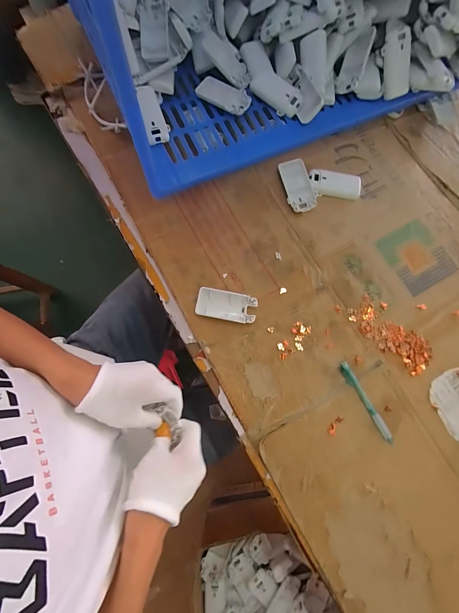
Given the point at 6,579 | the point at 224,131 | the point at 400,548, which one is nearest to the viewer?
the point at 6,579

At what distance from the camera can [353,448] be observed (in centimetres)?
40.4

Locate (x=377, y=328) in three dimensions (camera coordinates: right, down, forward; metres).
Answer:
(0.236, 0.035, 0.443)

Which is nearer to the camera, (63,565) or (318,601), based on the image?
(63,565)

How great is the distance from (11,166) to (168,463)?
5.628 feet

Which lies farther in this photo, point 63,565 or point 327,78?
point 327,78

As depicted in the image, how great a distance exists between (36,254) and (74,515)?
174.5 centimetres

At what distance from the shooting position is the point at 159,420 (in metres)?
0.36

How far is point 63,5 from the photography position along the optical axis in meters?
0.51

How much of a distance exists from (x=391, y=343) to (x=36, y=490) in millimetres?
470

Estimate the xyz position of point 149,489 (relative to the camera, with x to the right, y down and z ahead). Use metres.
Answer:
(-0.086, 0.195, 0.296)

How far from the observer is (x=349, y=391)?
0.42 metres

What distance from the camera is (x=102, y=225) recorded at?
1590 mm

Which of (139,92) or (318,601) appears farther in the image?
(318,601)

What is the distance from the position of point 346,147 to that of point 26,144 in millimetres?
1515

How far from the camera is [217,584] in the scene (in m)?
0.53

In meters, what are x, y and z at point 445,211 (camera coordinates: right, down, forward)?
(0.386, -0.170, 0.496)

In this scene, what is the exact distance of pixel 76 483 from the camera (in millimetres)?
257

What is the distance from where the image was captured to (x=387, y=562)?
1.240 feet

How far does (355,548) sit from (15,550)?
0.41 meters

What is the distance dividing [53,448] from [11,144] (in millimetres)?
1669

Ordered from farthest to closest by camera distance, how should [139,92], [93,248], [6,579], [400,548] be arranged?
[93,248], [139,92], [400,548], [6,579]

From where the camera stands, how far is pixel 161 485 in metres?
0.30
